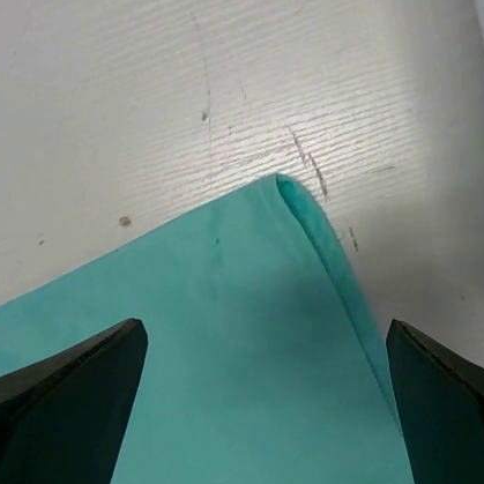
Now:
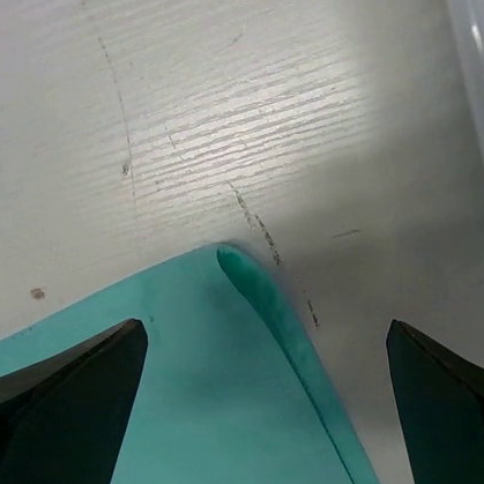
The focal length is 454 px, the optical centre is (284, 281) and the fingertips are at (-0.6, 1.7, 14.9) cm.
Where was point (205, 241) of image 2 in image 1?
[266, 174]
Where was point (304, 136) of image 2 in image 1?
[351, 88]
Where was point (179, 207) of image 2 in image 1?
[246, 147]
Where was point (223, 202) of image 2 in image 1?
[282, 143]
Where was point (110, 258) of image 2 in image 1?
[186, 190]
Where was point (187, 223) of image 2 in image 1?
[252, 161]
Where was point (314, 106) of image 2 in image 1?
[361, 63]
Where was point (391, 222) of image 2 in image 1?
[420, 160]
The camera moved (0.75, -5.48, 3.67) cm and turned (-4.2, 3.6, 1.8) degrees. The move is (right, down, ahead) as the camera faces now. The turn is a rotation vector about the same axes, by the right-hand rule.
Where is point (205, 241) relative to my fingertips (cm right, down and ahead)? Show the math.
Match in image 1: (266, 174)
Lens distortion: small
With the camera's turn undone = (266, 174) rotated by (4.2, -3.6, -1.8) degrees = (233, 139)
Parallax in y = 139 - 241 = -102 px
Pixels from centre = 139 - 281 = -142 px
Depth = (focal length × move down - pixels from centre × move ahead) / parallax = (454 × (-5.48) - (-142) × 3.67) / (-102) = (-2487.92 - (-521.14)) / (-102) = -1966.78 / (-102) = 19.3 cm
Right of the camera = (x - centre x) × depth / focal length = (205 - 284) × 19.3 / 454 = -3.4 cm
Down from the camera = (y - centre y) × depth / focal length = (241 - 281) × 19.3 / 454 = -1.7 cm
From the fingertips = (right, down, depth) - fingertips = (-3.4, -1.7, 19.3) - (-0.6, 1.7, 14.9) = (-2.8, -3.4, 4.4) cm
Between the fingers? no
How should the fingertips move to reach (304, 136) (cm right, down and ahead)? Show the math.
Match in image 1: (351, 88)
Lens distortion: small
With the camera's turn undone = (351, 88) rotated by (4.2, -3.6, -1.8) degrees = (317, 47)
Parallax in y = 47 - 136 = -89 px
Pixels from centre = 47 - 281 = -234 px
Depth = (focal length × move down - pixels from centre × move ahead) / parallax = (454 × (-5.48) - (-234) × 3.67) / (-89) = (-2487.92 - (-858.78)) / (-89) = -1629.14 / (-89) = 18.3 cm
Right of the camera = (x - centre x) × depth / focal length = (304 - 284) × 18.3 / 454 = 0.8 cm
Down from the camera = (y - centre y) × depth / focal length = (136 - 281) × 18.3 / 454 = -5.8 cm
From the fingertips = (right, down, depth) - fingertips = (0.8, -5.8, 18.3) - (-0.6, 1.7, 14.9) = (1.4, -7.5, 3.4) cm
Between the fingers? no
